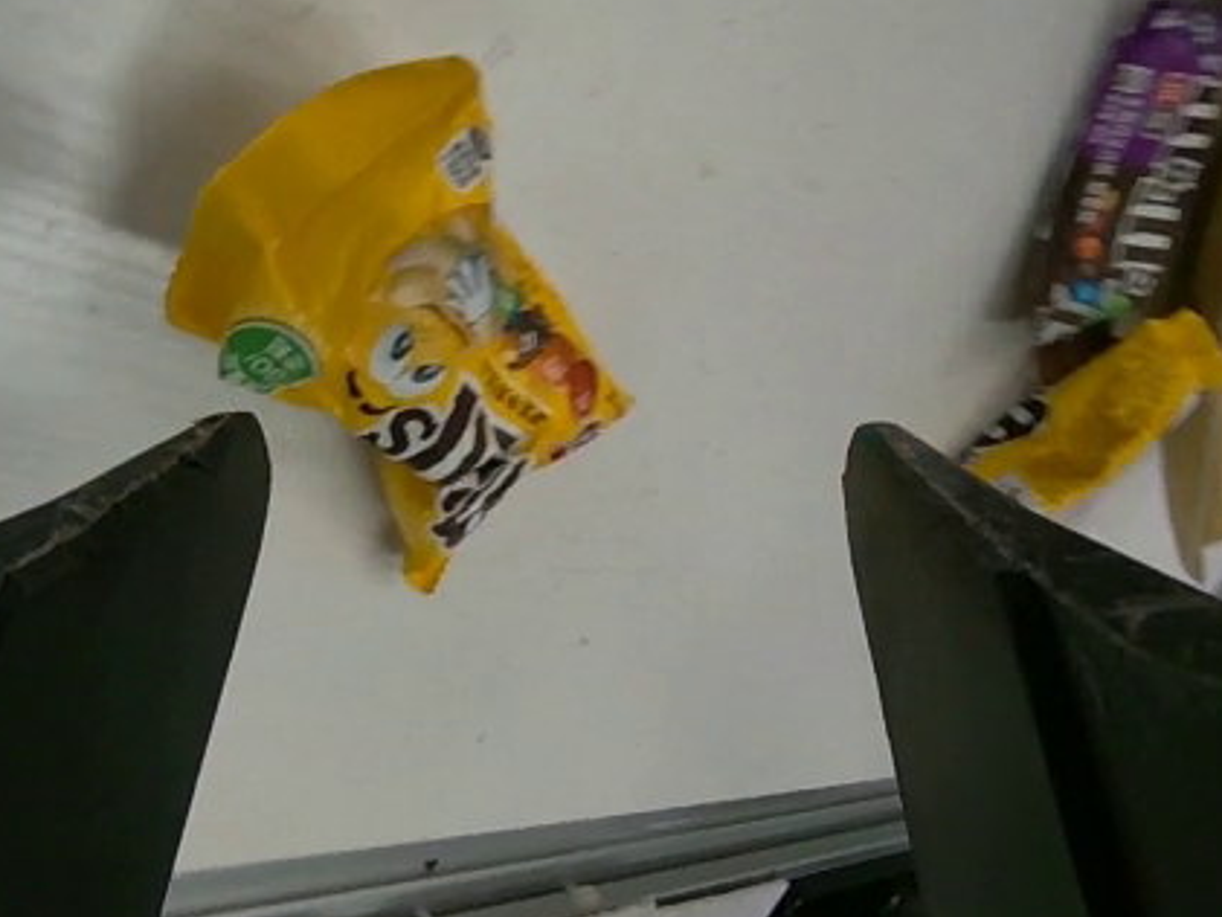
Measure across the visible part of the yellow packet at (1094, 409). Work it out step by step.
Physical size ≈ 3.5 cm
Edges: (1071, 373), (1129, 463)
Size in the image = √((1129 - 1071)² + (463 - 373)²) = 107 px
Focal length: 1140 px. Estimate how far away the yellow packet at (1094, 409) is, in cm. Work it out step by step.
Depth = focal length · physical size / size in the image = 1140 · 3.5 / 107 = 37.3 cm
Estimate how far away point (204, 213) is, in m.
0.162
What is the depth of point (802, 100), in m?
0.265
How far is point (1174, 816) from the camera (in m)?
0.063
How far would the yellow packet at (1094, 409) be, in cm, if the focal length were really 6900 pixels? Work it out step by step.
Depth = focal length · physical size / size in the image = 6900 · 3.5 / 107 = 225.7 cm
